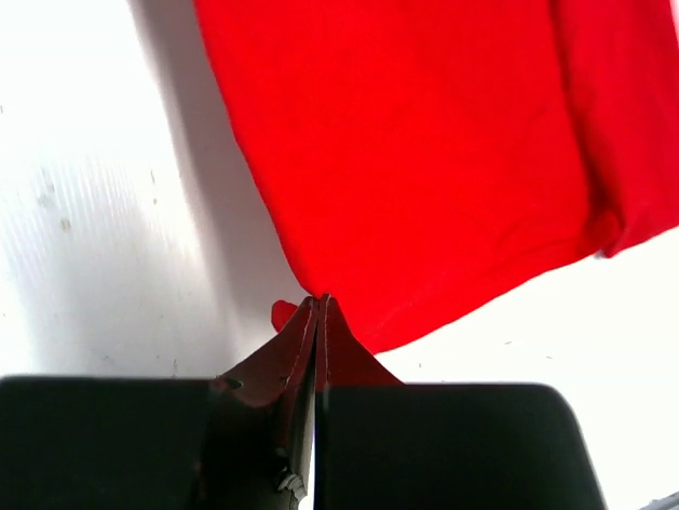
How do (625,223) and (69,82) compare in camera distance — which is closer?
(69,82)

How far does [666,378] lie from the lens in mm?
362

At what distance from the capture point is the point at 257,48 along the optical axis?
237mm

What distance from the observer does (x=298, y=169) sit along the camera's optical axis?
25.6 cm

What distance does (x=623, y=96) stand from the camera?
1.007ft

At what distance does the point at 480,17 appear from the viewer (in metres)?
0.28

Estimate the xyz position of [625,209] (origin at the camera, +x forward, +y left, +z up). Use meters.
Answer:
(0.307, -0.209, 0.033)

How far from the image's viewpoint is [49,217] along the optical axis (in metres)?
0.23

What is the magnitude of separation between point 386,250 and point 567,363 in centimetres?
18.3

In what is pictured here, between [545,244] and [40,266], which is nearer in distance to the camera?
[40,266]

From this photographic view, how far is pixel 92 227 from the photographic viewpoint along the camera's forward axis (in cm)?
23.3

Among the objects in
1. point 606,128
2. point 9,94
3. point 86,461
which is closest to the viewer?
point 86,461

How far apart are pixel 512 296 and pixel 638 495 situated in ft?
0.77

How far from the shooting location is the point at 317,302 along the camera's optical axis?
0.459ft

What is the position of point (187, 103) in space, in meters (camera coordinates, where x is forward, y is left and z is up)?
(0.240, 0.087, 0.086)

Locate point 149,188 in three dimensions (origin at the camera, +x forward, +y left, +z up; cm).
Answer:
(23.9, 10.8, 3.8)

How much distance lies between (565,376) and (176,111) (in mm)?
337

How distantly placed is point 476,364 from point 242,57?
0.26 metres

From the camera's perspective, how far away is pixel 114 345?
0.24 meters

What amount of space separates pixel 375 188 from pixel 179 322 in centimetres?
14.5

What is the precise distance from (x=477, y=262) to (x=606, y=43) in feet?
0.60

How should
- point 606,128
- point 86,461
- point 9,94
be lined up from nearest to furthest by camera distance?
point 86,461, point 9,94, point 606,128

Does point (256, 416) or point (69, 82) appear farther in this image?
point (69, 82)
